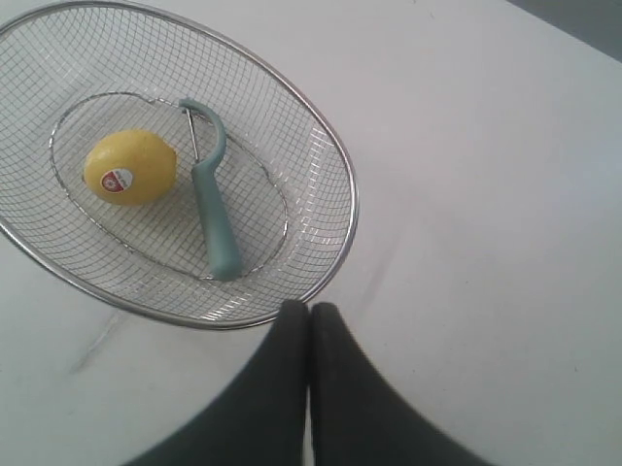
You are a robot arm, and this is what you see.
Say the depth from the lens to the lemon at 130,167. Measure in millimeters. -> approx. 334 millimeters
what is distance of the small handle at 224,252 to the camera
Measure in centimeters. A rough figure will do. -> approx. 34 centimeters
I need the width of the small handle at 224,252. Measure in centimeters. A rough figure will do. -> approx. 2 centimeters
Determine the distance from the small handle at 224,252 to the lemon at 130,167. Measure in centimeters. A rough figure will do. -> approx. 9 centimeters
